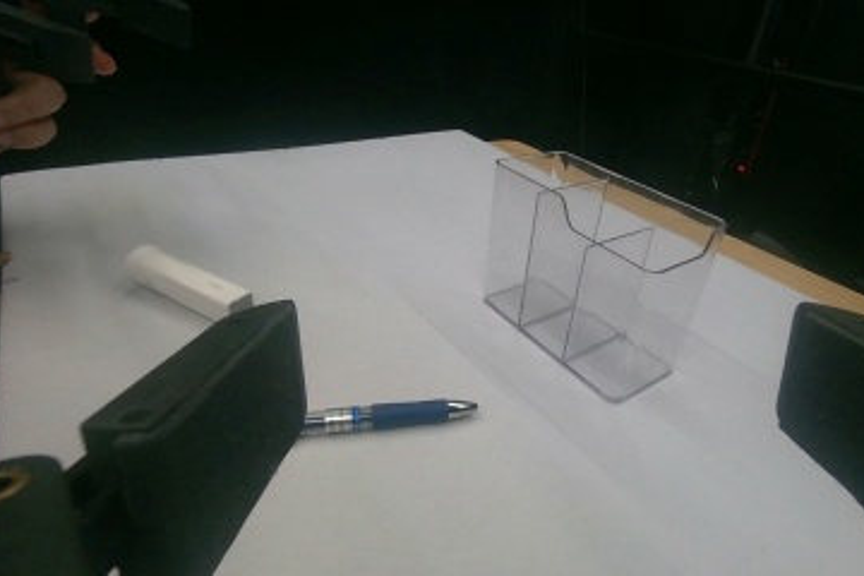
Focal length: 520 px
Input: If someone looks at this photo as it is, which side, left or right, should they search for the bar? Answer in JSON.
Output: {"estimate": "left"}
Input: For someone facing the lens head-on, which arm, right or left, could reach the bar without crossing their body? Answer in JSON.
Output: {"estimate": "right"}
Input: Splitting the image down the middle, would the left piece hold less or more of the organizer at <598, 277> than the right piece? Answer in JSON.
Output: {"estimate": "less"}
